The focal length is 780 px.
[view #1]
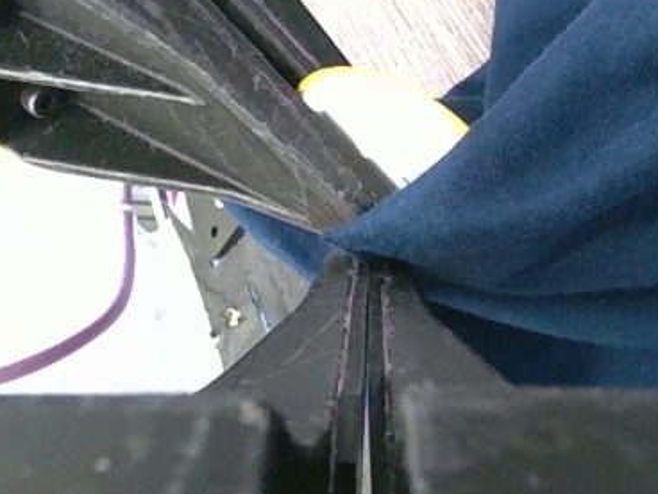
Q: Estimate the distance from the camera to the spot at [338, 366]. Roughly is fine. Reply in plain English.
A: I'd say 9 cm.
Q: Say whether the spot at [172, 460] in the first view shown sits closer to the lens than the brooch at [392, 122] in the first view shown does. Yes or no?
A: Yes
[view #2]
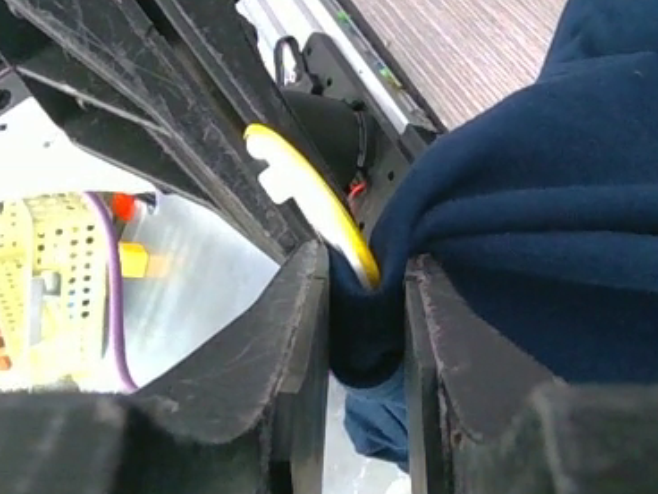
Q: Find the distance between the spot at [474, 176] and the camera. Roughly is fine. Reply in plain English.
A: I'd say 16 cm.
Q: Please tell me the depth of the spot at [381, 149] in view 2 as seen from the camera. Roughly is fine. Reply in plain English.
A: Somewhere near 46 cm.
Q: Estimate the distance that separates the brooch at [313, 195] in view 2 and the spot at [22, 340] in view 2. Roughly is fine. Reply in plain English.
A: Around 75 cm, point to point.
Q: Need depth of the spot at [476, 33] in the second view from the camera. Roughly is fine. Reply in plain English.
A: Estimated at 41 cm.
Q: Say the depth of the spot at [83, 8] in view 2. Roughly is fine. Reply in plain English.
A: Close to 14 cm.
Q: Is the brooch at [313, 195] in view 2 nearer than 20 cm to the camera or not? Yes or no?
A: Yes
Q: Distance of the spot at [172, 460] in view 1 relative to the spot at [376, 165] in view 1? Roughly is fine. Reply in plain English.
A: I'd say 10 cm.
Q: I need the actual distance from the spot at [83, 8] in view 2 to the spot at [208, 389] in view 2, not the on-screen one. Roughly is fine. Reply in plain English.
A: That's roughly 9 cm.
